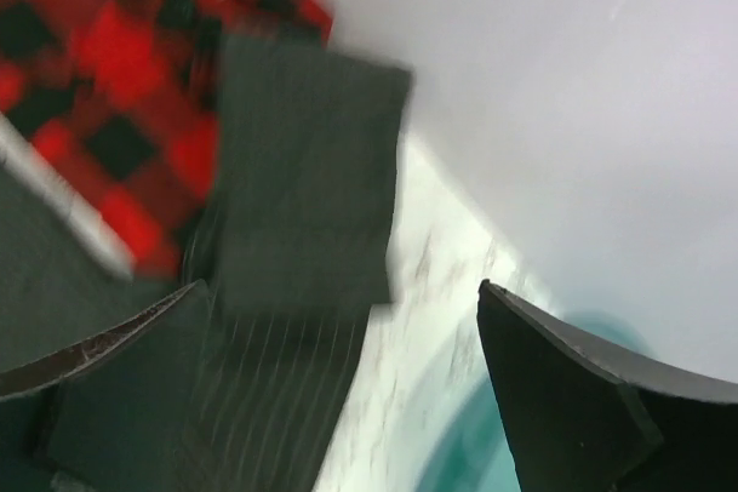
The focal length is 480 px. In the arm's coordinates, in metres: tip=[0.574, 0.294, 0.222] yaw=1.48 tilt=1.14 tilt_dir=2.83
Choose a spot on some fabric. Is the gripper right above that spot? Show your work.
Fabric: at (319, 234)
Spot straight below the gripper: (226, 316)
Error right in the image ≈ 0.060 m
Error up in the image ≈ 0.057 m
Image right, in the arm's axes = (cos(yaw), sin(yaw)) = (cos(1.48), sin(1.48)) = (0.091, 0.996)
Image up, in the arm's axes = (-sin(yaw), cos(yaw)) = (-0.996, 0.091)
Move = error right · image right + error up · image up = 0.060 · (0.091, 0.996) + 0.057 · (-0.996, 0.091) = (-0.051, 0.065) m
Goal = tip + move = (0.574, 0.294) + (-0.051, 0.065) = (0.523, 0.359) m
Length of the move = √((-0.051)² + 0.065²) = 0.083 m
Lined up (within 0.02 m)? 0.083 ≥ 0.02, so no
